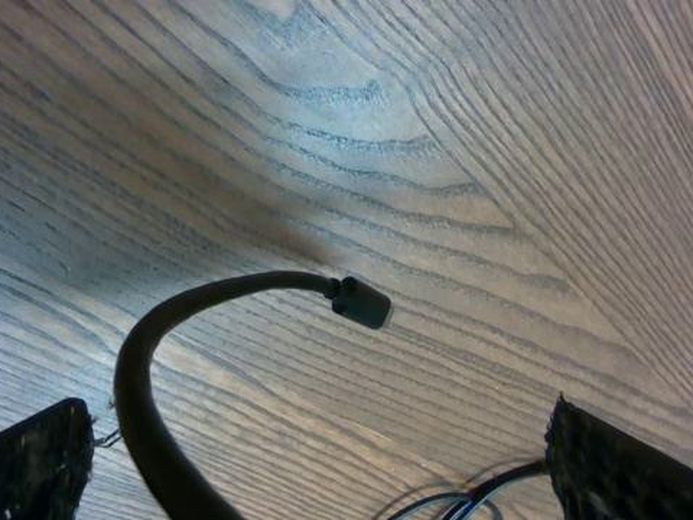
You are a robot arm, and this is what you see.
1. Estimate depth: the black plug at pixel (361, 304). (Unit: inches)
It's about 7.9 inches away.
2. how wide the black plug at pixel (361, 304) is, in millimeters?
It measures about 17 millimeters.
